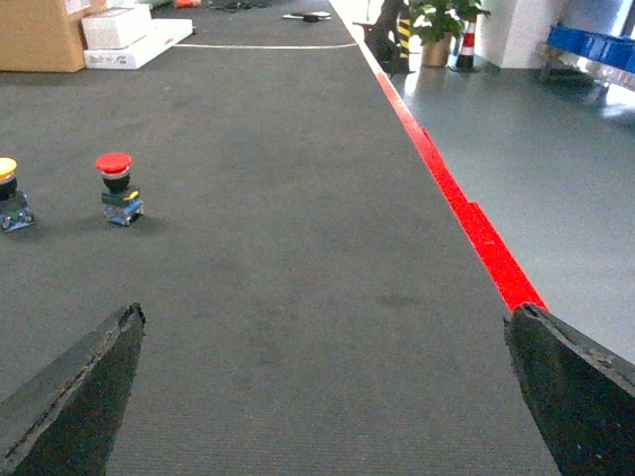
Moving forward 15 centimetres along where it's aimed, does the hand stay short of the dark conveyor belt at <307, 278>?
yes
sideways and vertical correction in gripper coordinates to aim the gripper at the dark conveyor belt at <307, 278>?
1.3 centimetres right and 21.0 centimetres down
